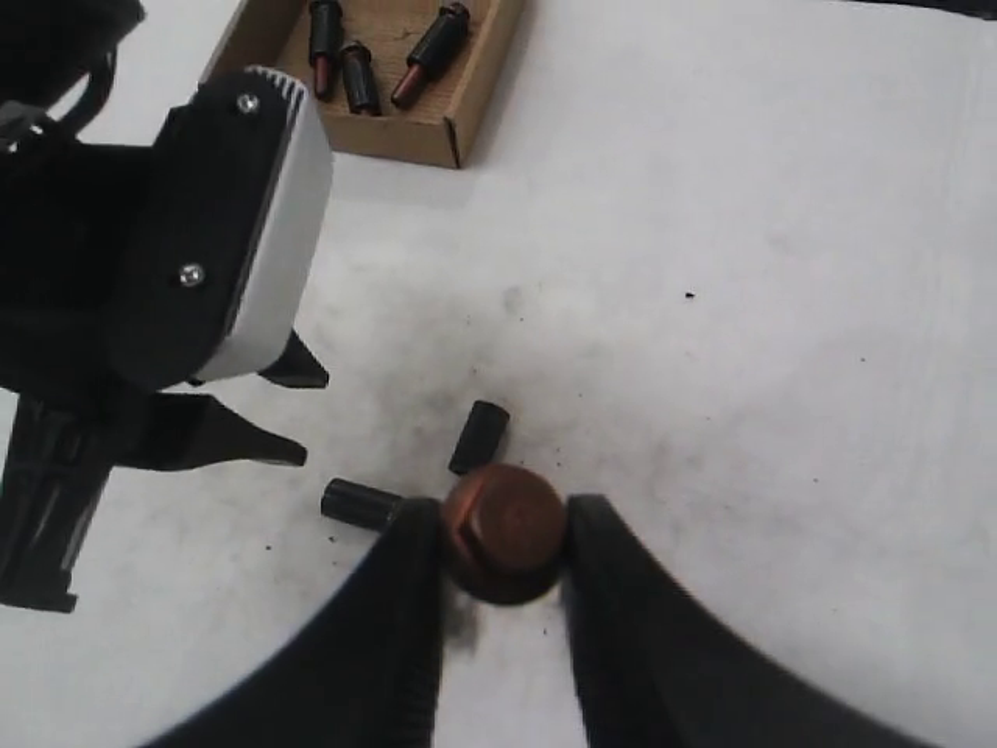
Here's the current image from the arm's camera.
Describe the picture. A gripper holds a reddish-brown hex-headed piece above a smudged white surface, with two black cylinders lying loose and more black parts in an open box at the top.
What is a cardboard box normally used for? Holding or storing things.
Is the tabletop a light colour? Yes, the tabletop is whitish with some dark smudges.
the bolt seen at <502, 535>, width 0.017 metres.
